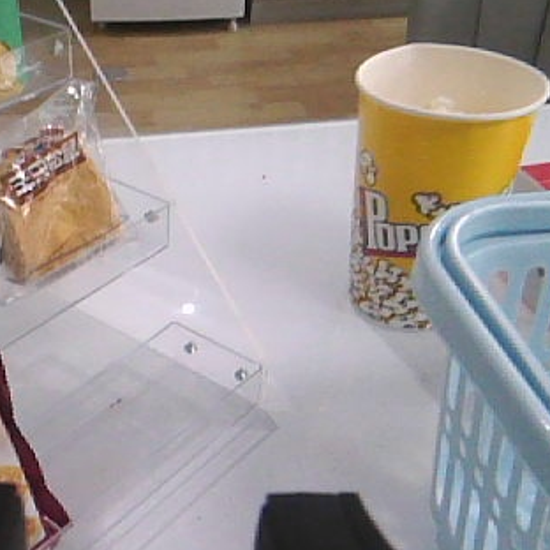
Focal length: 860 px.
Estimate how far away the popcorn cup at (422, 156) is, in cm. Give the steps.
Physical span ≈ 19.6 cm
Endpoints: (359, 311), (467, 48)
Span in pixels = √((467 − 359)² + (311 − 48)²) = 284 px
Depth = focal length × physical span ÷ span in pixels = 860 × 19.6 ÷ 284 = 59.4 cm
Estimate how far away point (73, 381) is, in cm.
60.7
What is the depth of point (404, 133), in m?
0.543
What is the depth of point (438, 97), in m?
0.604
